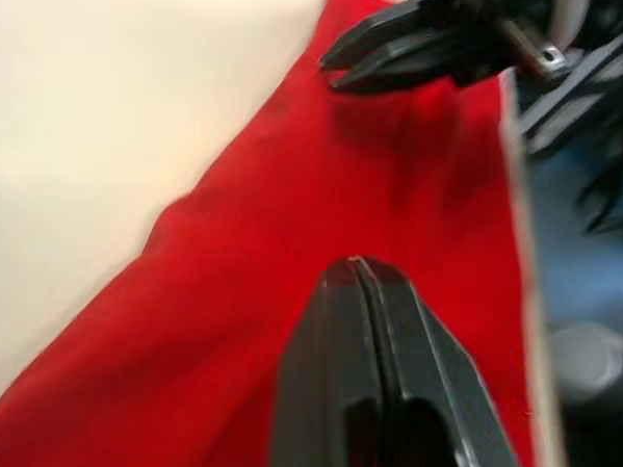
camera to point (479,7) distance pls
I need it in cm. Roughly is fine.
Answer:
approximately 17 centimeters
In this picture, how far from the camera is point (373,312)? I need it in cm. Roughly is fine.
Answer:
approximately 7 centimeters
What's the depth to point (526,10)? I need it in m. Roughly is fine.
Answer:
approximately 0.17 meters
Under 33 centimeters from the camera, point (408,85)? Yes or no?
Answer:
yes
